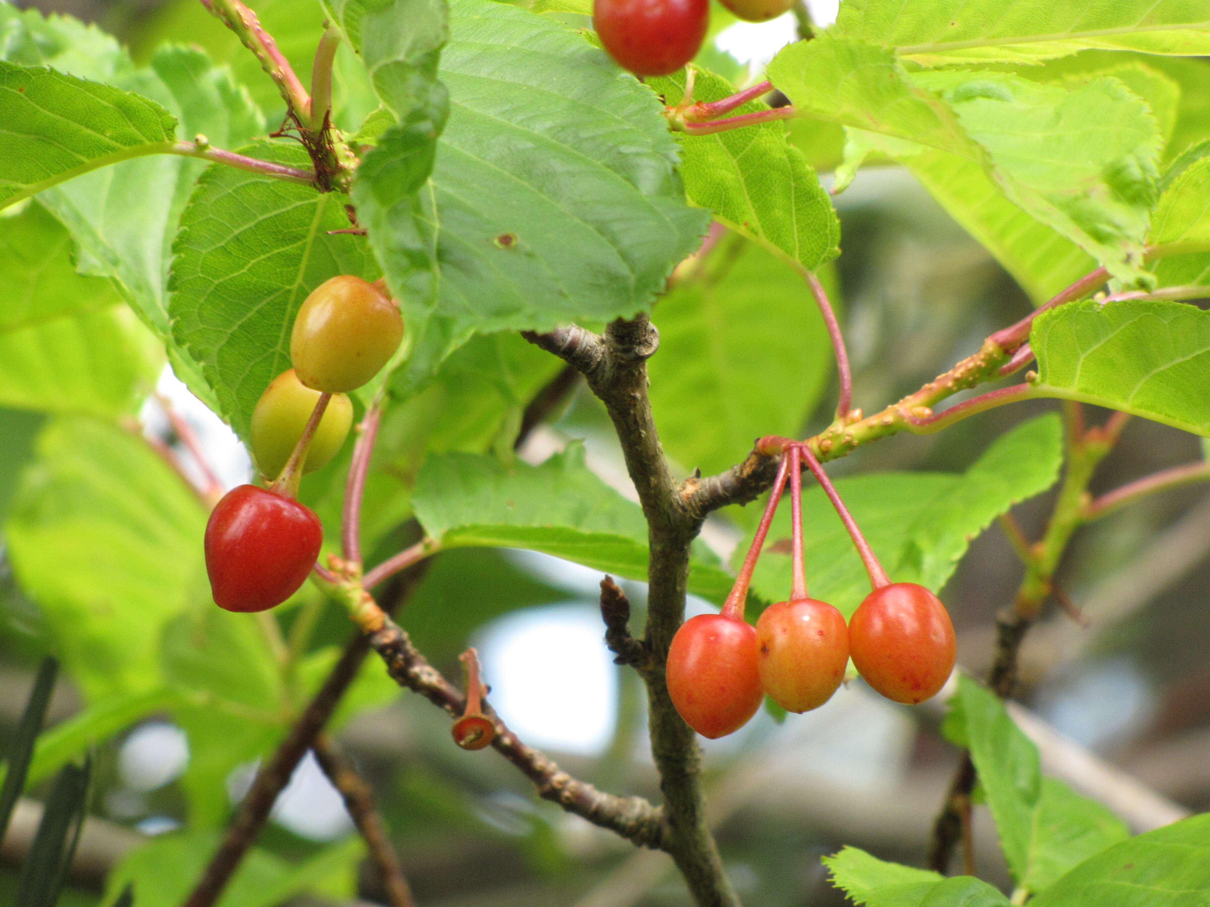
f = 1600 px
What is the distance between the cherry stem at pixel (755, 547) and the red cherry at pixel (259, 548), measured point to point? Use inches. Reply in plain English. I get 1.6 in.
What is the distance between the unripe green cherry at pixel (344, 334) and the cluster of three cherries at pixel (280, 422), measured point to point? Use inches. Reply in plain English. I get 0.7 in.
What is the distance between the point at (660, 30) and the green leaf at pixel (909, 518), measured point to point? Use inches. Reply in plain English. I get 3.2 in.
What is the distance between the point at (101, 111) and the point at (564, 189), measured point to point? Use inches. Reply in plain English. I get 1.6 in.
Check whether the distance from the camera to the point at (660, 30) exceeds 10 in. no
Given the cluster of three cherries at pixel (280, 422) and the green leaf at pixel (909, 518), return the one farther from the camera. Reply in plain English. The green leaf is farther.
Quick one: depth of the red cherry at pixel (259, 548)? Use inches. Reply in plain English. Somewhere near 5.1 in.
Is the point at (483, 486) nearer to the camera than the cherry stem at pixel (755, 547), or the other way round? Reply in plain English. The cherry stem at pixel (755, 547), by the look of it.
